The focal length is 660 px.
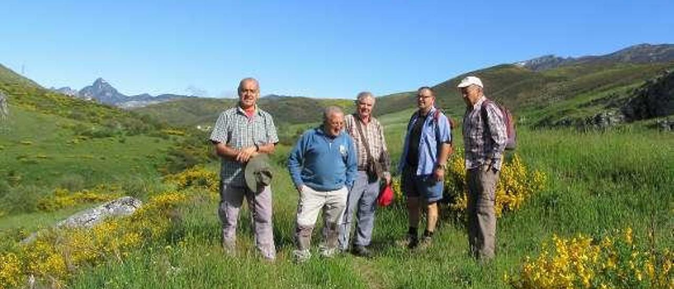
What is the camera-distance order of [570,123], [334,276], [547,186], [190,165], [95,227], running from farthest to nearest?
[190,165] → [570,123] → [95,227] → [547,186] → [334,276]

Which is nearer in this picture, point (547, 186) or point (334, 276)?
point (334, 276)

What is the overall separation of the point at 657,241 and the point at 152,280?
4761mm

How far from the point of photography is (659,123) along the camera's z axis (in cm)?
1371

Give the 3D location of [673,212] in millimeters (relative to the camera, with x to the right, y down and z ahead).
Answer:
(3911, 786, 7629)

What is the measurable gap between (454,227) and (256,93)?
3.58 m

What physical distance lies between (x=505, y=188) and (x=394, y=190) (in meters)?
1.81

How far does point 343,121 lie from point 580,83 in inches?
2801

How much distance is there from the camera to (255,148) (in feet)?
21.1

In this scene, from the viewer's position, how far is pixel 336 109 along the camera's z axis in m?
6.71

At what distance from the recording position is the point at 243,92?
6324 mm

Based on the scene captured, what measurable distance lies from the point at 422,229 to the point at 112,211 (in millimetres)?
12365

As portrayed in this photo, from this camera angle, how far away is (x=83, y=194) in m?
29.7

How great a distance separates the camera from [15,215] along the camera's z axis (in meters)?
28.8

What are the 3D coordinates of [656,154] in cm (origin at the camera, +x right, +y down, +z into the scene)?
(476, 15, 980)

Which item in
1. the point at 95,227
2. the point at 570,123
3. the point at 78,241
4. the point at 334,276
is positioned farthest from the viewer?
the point at 570,123

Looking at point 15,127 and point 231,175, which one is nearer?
point 231,175

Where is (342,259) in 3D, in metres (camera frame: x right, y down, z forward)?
(0.05, 1.10, 6.32)

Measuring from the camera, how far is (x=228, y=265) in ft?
17.5

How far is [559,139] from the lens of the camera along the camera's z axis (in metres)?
11.8

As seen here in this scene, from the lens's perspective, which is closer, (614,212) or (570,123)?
(614,212)

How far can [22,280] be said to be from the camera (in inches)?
386

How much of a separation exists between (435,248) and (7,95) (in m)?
69.5
